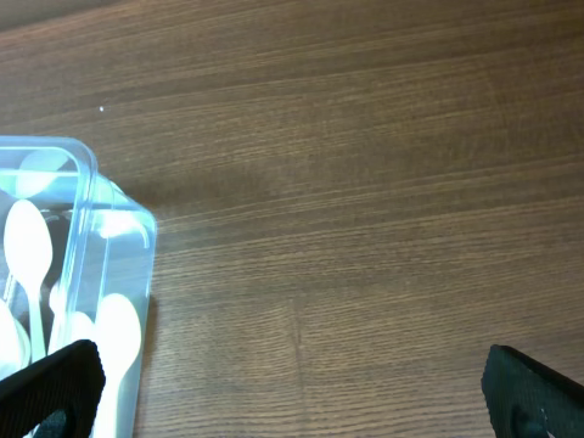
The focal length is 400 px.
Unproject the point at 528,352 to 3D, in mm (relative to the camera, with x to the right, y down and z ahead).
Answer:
(144, 81, 238)

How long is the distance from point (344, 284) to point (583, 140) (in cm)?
19.0

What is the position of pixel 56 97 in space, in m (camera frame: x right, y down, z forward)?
(-0.195, -0.101, 0.324)

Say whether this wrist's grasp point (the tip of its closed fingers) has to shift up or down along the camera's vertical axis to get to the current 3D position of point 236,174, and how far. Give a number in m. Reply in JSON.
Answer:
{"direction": "up", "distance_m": 0.067}

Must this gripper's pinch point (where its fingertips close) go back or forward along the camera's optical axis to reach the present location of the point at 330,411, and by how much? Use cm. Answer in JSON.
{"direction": "forward", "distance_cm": 14.8}

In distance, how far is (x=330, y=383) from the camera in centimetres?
24.7

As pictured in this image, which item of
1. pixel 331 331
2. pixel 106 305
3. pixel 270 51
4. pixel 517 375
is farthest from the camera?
pixel 270 51

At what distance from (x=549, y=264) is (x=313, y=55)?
222mm

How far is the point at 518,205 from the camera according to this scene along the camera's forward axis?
0.853 feet

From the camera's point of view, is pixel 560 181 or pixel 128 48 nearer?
pixel 560 181

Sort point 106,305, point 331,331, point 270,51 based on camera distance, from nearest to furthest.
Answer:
point 331,331, point 106,305, point 270,51

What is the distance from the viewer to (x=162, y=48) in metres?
0.324

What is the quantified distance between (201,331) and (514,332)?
0.653 feet

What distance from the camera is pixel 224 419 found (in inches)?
9.83

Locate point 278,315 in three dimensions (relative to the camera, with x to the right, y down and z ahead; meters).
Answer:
(-0.009, 0.064, 0.261)

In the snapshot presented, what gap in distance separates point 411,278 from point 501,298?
56 mm

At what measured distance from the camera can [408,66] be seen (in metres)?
0.294

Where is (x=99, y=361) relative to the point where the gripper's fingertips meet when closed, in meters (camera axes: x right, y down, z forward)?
(-0.047, 0.000, 0.000)

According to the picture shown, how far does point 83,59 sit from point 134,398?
0.274m

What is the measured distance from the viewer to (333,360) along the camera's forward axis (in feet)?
0.821

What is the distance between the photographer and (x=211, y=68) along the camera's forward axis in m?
0.313

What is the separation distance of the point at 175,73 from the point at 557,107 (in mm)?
285

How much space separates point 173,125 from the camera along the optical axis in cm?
30.5

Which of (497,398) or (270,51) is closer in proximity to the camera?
(497,398)

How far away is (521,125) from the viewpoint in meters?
0.273

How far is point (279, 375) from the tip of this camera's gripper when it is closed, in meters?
0.170

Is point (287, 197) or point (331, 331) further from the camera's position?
point (287, 197)
